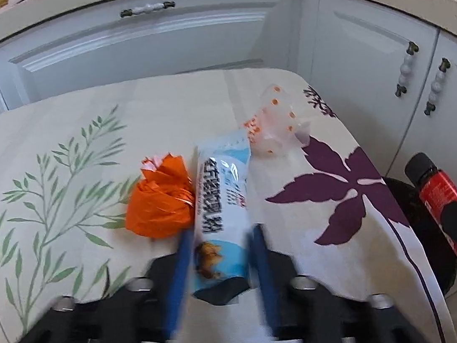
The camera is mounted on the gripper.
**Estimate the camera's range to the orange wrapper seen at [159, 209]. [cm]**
It's about 13.3 centimeters away.

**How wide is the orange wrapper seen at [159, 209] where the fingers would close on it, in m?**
About 0.036 meters across.

